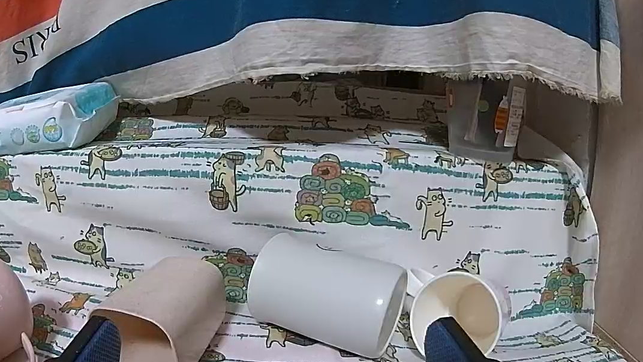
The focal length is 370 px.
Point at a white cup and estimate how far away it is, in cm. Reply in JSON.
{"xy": [338, 299], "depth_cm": 26.3}
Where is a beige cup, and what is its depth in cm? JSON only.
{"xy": [168, 312], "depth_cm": 22.8}
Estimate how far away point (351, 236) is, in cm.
34.2
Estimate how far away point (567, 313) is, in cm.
32.7
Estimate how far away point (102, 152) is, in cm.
34.2
